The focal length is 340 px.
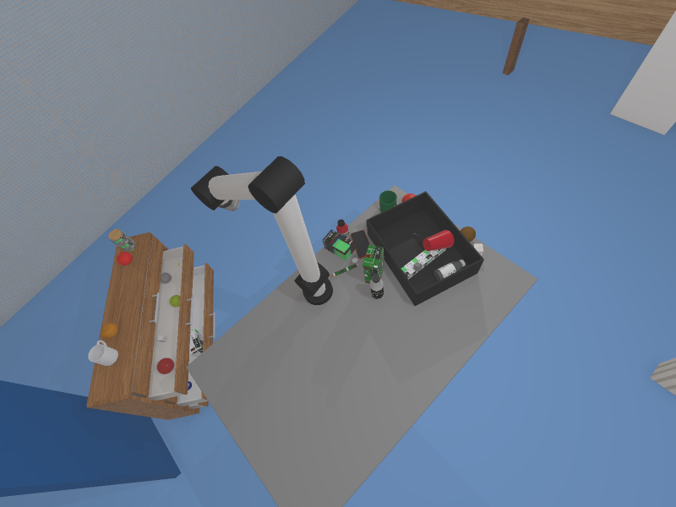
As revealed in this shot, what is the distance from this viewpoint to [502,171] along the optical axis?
8.668 feet

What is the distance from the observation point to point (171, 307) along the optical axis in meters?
1.99

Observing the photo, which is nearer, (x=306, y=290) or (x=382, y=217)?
(x=306, y=290)

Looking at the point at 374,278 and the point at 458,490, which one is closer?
the point at 374,278

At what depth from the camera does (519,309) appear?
2.10 metres

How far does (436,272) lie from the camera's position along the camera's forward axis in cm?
140.1

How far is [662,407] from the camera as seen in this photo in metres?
1.76

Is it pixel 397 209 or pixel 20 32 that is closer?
pixel 397 209

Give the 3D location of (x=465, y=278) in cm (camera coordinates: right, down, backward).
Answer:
(51.7, 10.1, -140.2)

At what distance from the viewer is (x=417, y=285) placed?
1.43 meters

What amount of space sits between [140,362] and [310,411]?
0.91 m

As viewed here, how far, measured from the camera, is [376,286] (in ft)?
4.34

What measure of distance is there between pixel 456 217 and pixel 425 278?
121.6 cm

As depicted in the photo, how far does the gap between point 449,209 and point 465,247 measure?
120.4 centimetres

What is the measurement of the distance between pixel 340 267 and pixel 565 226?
5.761ft

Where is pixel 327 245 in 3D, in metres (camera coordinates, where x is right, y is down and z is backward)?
(-0.047, -0.036, -1.537)

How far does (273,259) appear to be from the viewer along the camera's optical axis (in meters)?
2.53

